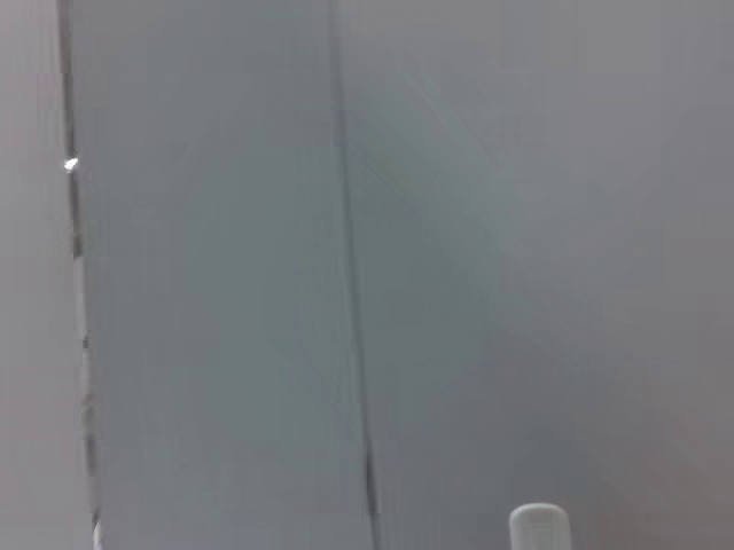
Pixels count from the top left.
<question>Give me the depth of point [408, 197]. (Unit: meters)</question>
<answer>0.522 meters</answer>
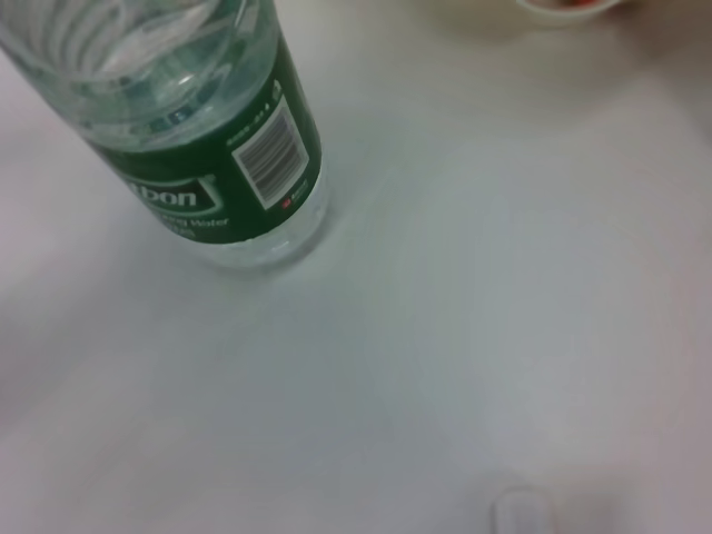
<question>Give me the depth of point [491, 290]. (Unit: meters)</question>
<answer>0.218 meters</answer>
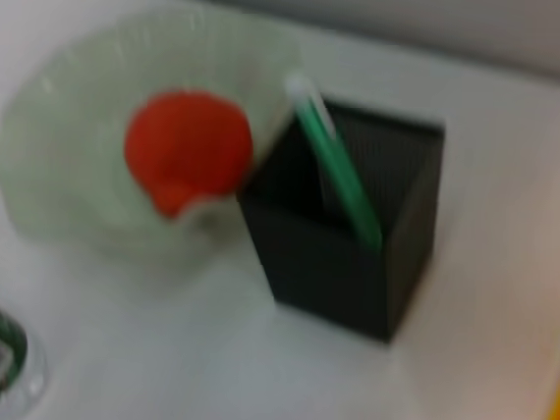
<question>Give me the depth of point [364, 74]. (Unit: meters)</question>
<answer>0.454 meters</answer>
